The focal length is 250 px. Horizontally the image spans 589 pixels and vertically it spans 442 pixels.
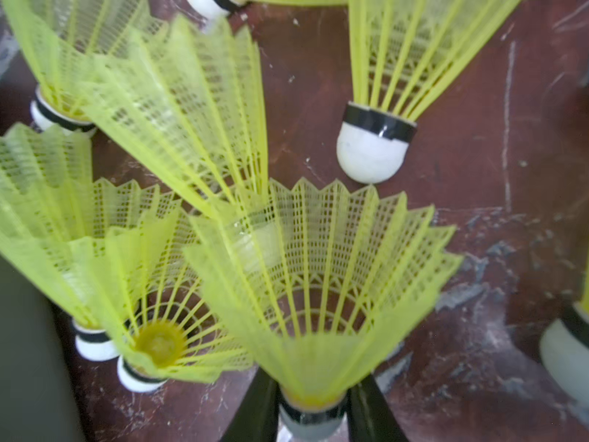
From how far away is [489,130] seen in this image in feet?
0.302

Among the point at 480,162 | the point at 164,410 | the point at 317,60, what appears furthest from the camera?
the point at 164,410

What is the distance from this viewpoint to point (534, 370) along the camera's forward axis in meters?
0.087

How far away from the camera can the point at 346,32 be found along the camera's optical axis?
11.0cm

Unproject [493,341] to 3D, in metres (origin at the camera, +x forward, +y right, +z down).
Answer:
(0.091, 0.077, 0.044)

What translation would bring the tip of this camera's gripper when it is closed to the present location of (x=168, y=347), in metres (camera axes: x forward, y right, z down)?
(0.025, -0.066, 0.005)

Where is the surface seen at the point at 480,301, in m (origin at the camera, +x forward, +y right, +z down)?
(0.093, 0.073, 0.030)

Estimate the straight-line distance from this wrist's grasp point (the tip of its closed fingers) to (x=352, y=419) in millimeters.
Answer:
27

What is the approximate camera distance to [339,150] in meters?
0.094

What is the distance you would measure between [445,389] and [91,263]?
0.137 meters

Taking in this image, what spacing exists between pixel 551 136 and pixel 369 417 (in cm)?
11.0

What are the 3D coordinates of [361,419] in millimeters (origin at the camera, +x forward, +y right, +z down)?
(64, 18, 48)

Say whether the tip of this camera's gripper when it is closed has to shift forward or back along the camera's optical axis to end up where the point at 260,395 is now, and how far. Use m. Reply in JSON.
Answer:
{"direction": "back", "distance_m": 0.024}

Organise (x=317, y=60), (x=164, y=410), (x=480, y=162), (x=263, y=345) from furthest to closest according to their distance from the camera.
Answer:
(x=164, y=410) → (x=317, y=60) → (x=480, y=162) → (x=263, y=345)

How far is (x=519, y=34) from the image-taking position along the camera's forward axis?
0.089 metres

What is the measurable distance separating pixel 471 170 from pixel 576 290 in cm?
5.4

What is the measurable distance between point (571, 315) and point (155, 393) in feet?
0.610

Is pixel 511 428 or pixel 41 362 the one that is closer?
pixel 511 428

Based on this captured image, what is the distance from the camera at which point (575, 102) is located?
8.3 centimetres

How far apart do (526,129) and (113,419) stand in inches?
9.58

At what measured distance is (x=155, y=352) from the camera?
117mm

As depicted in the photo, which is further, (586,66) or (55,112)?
(55,112)

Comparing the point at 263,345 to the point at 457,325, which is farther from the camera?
the point at 457,325

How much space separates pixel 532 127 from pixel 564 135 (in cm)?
1.1

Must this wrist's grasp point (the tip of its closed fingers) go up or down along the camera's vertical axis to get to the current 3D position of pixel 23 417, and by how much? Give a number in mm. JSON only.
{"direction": "down", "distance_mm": 36}

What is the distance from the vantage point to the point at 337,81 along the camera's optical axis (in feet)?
0.364

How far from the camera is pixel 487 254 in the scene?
0.302 ft
